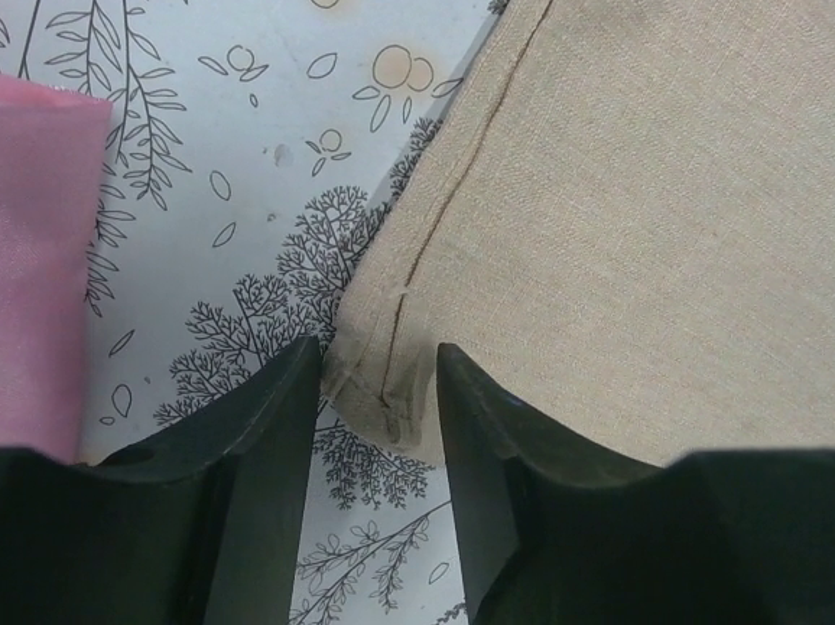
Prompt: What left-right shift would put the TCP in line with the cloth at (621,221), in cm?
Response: It's 7 cm right.

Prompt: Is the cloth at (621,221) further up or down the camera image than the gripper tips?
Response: The cloth at (621,221) is further up in the camera image.

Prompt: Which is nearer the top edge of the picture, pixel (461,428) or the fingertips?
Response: The fingertips are nearer the top of the picture than pixel (461,428).

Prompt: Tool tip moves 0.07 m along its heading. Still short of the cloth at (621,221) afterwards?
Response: no

